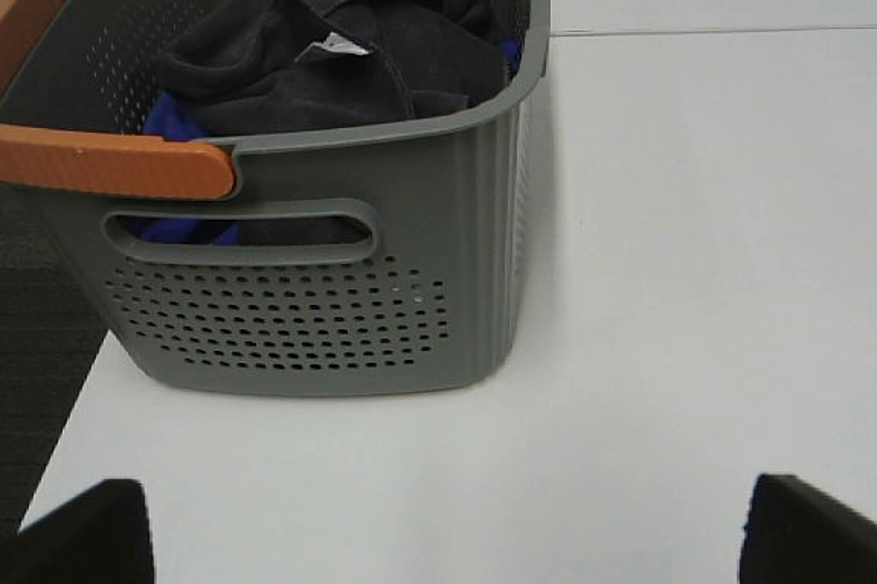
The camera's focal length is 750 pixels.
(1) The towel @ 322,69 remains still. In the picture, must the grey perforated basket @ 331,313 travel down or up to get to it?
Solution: up
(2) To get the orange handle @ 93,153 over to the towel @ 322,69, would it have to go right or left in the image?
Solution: right
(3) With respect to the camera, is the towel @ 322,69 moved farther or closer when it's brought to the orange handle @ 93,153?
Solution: closer
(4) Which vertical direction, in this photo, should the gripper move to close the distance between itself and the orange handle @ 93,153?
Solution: up
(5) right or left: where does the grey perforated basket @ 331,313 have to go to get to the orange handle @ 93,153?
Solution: left
